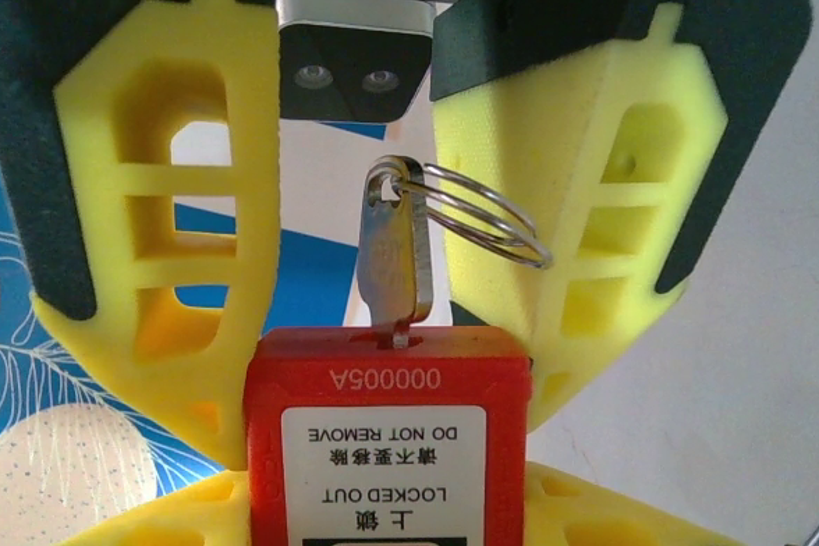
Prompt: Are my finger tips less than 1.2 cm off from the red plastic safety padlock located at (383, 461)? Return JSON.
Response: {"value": false}

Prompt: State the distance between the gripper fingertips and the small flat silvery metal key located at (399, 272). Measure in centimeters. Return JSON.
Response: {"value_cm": 4.1}

